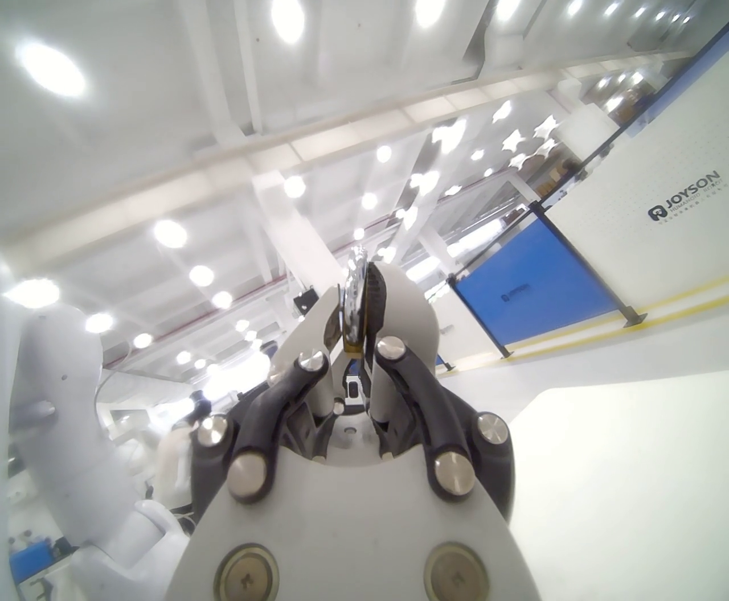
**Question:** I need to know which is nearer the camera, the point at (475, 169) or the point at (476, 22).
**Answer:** the point at (476, 22)

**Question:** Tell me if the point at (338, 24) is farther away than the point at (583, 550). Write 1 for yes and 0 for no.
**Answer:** 1

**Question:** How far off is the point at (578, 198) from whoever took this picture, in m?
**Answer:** 1.88 m

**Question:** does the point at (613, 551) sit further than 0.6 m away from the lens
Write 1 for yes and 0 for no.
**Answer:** 0

